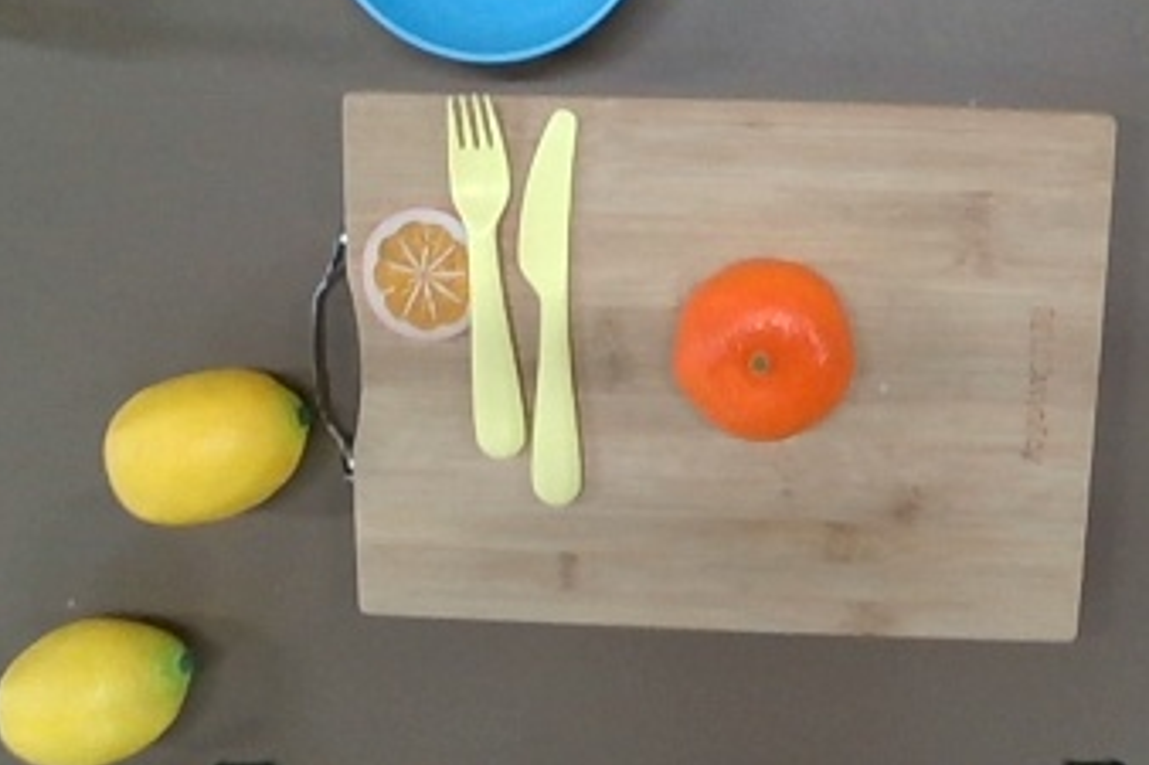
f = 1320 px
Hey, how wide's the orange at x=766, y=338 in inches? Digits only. 2.8
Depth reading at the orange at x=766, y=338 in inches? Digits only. 20.4
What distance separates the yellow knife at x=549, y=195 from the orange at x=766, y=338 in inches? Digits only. 4.7
